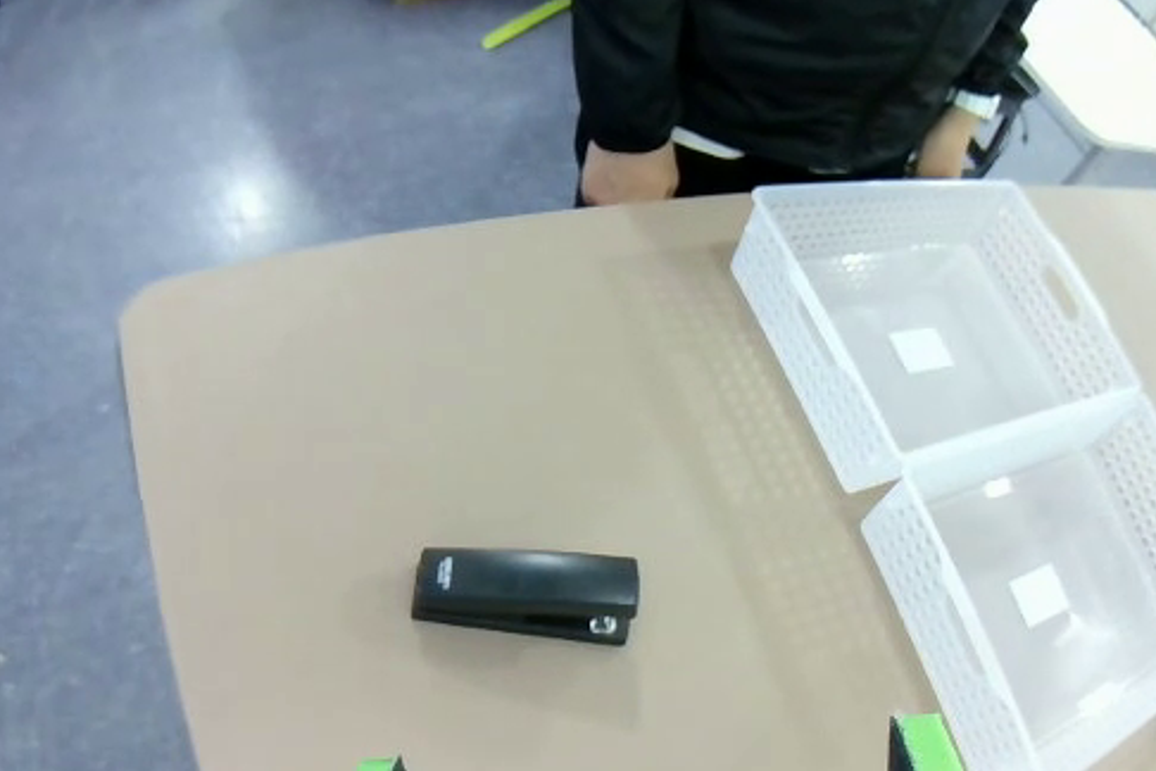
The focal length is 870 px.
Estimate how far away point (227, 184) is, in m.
1.64
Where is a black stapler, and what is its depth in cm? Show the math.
Position in the image: (524, 596)
Opposite edges: (416, 581), (638, 603)
Apparent size = √((638 − 416)² + (603 − 581)²) = 223 px
Actual size ≈ 11.3 cm
Depth = focal length × actual size ÷ apparent size = 870 × 11.3 ÷ 223 = 44.1 cm
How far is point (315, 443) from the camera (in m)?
0.48
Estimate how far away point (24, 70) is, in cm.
165.6
